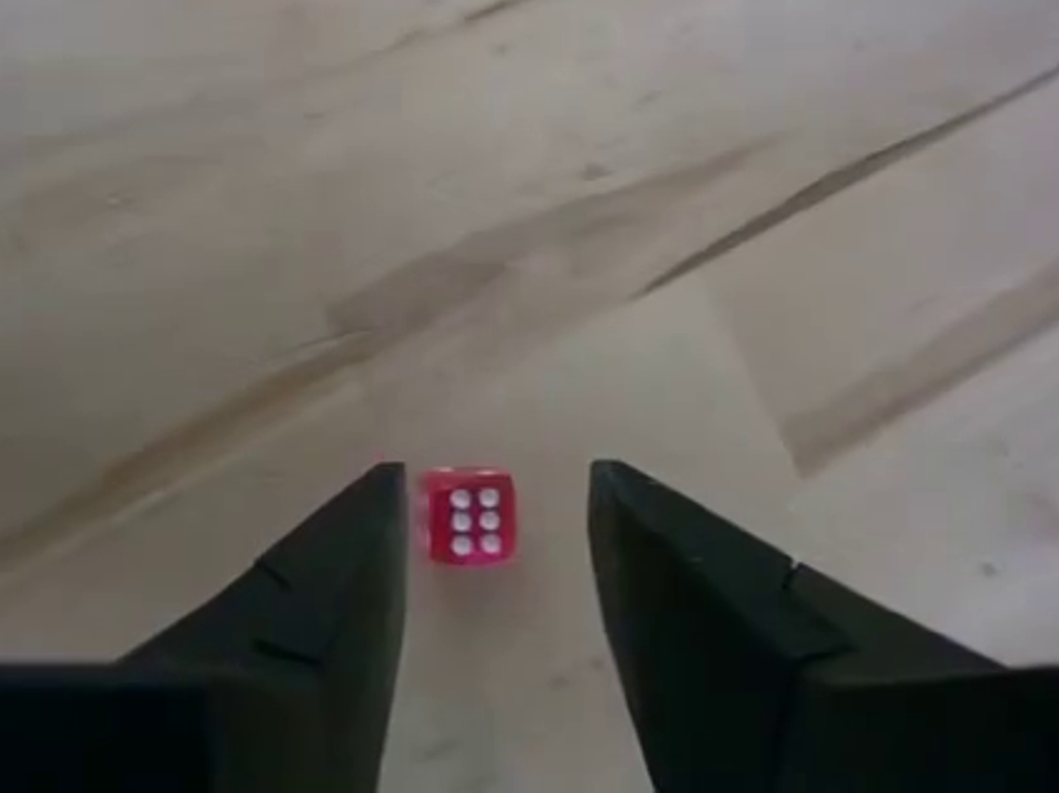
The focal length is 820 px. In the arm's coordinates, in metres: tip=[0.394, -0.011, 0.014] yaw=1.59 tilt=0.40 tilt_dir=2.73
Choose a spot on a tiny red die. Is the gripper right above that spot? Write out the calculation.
Tiny red die: at (470, 500)
Going straight down, the gripper lands at: (472, 469)
Offset right in the image ≈ 0.000 m
Offset up in the image ≈ -0.005 m
Image right, in the arm's axes = (cos(yaw), sin(yaw)) = (cos(1.59), sin(1.59)) = (-0.019, 1.000)
Image up, in the arm's axes = (-sin(yaw), cos(yaw)) = (-1.000, -0.019)
Move = offset right × image right + offset up × image up = 0.000 × (-0.019, 1.000) + (-0.005) × (-1.000, -0.019) = (0.005, 0.000) m
New position = tip + move = (0.394, -0.011) + (0.005, 0.000) = (0.399, -0.011) m
Distance to move = √(0.005² + 0.000²) = 0.005 m
Lined up (within 0.02 m)? 0.005 < 0.02, so yes
